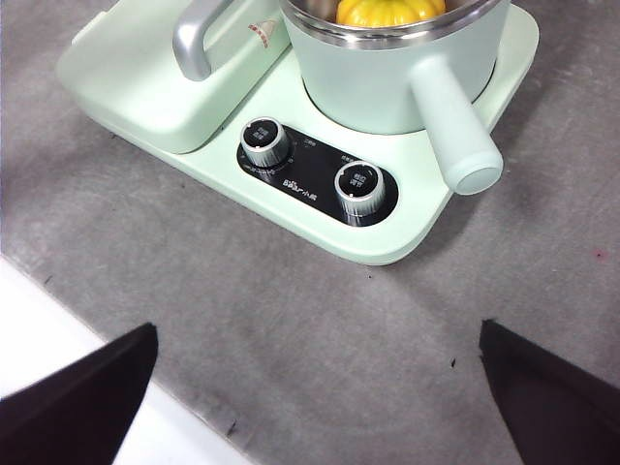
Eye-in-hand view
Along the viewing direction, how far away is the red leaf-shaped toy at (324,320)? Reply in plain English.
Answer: I'd need a view that shows the red leaf-shaped toy, and this one doesn't.
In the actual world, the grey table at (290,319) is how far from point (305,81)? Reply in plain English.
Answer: The grey table at (290,319) and point (305,81) sit about 18.4 cm from each other.
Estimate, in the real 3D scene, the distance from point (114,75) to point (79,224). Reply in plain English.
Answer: Measured point to point, point (114,75) and point (79,224) are 14.3 cm apart.
